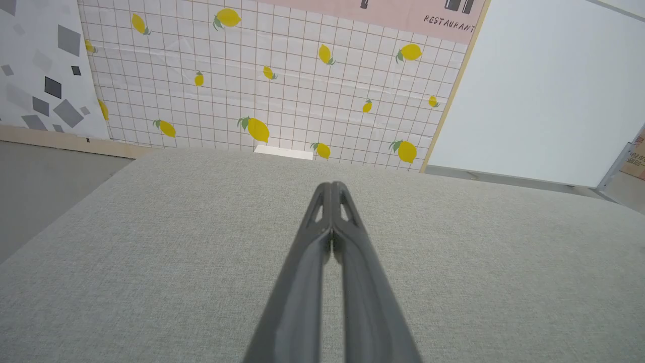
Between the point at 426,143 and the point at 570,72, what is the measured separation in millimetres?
737

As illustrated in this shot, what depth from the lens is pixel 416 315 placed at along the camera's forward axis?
21.5cm

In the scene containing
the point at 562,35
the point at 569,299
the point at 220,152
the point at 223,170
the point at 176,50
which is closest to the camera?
the point at 569,299

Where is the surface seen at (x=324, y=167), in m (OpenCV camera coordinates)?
(0.006, -0.009, 0.442)

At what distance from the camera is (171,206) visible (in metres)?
0.30

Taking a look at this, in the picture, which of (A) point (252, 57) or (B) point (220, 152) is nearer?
(B) point (220, 152)

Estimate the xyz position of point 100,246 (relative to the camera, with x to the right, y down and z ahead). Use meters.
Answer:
(-0.220, 0.074, 0.236)

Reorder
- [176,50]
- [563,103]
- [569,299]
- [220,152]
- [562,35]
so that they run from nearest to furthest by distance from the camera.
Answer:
1. [569,299]
2. [220,152]
3. [176,50]
4. [562,35]
5. [563,103]

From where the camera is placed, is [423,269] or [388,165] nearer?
[423,269]

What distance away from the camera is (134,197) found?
1.018ft

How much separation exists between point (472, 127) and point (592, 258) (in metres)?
0.94

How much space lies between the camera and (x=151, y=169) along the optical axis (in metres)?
0.38

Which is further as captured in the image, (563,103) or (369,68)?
(563,103)

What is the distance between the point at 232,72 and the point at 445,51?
0.72 meters

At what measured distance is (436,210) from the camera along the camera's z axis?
14.13 inches

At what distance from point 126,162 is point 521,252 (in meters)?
1.25

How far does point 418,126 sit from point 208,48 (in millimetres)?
790

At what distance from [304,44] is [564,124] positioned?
4.199ft

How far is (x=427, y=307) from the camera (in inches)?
8.74

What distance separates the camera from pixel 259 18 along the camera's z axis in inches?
29.78

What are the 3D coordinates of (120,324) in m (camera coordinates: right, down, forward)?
(-0.150, 0.115, 0.176)

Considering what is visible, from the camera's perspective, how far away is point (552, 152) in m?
1.20

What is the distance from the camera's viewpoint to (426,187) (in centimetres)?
42.7
